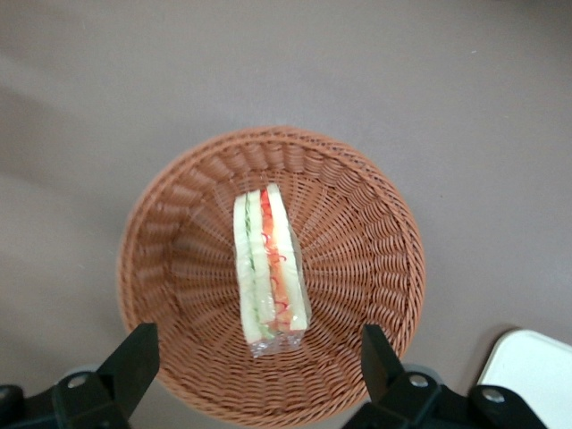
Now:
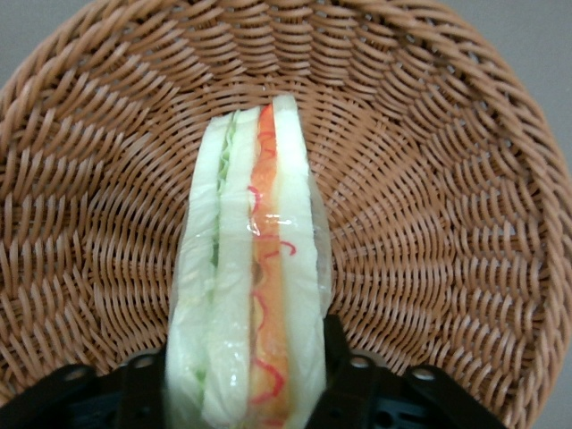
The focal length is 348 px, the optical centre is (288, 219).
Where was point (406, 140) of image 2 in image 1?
[338, 197]
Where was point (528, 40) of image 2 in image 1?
[400, 136]
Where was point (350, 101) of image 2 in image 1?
[307, 179]
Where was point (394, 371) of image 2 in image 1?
[348, 322]
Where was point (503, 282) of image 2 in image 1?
[394, 267]
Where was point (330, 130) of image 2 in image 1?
[297, 196]
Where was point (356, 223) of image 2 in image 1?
[316, 243]
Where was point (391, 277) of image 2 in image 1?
[338, 270]
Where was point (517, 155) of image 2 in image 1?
[385, 204]
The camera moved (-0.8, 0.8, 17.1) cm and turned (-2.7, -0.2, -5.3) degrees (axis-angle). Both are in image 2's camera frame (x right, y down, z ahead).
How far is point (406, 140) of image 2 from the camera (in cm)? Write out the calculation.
In image 1: (338, 197)
Lens distortion: small
Corrected for the turn = (338, 197) rotated by (2.7, 0.2, 5.3) degrees = (342, 185)
Disparity in x = 342 - 406 = -64 px
Pixels from centre = 342 - 288 = 54 px
Depth = (focal length · move right - pixels from centre · move ahead) / disparity = (348 · (-0.8) - 54 · 17.1) / (-64) = (-278.4 - 923.4) / (-64) = -1201.8 / (-64) = 18.8 cm
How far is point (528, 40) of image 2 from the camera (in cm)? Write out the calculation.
In image 1: (400, 136)
Lens distortion: small
Corrected for the turn = (400, 136) rotated by (2.7, 0.2, 5.3) degrees = (411, 129)
Disparity in x = 411 - 528 = -117 px
Pixels from centre = 411 - 288 = 123 px
Depth = (focal length · move right - pixels from centre · move ahead) / disparity = (348 · (-0.8) - 123 · 17.1) / (-117) = (-278.4 - 2103.3) / (-117) = -2381.7 / (-117) = 20.4 cm
